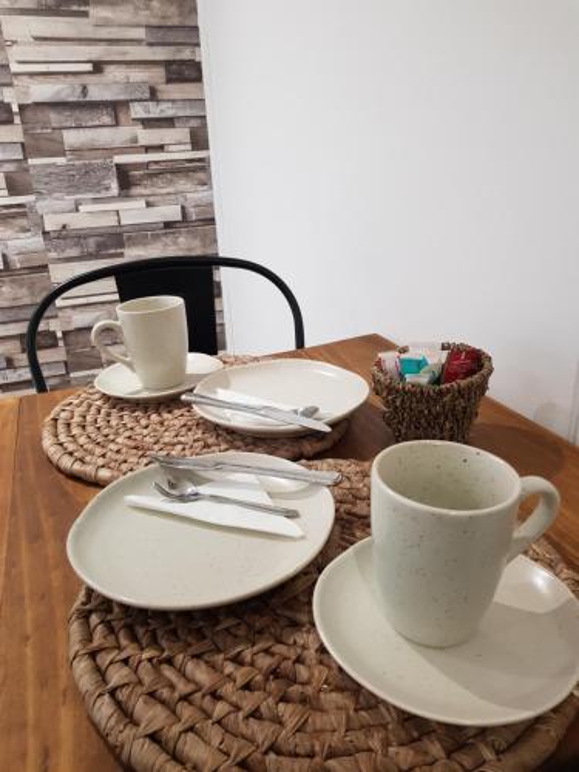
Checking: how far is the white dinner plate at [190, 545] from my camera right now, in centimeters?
The depth is 64.2cm.

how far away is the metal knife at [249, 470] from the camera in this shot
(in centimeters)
It's about 72.0cm away.

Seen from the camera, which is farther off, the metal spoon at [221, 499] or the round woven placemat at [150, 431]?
It's the round woven placemat.

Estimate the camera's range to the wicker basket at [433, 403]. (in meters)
Roughly 0.770m from the viewpoint.

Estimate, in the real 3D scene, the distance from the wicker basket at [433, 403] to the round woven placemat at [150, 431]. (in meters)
The distance is about 0.306m.

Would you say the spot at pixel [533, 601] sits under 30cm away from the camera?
no

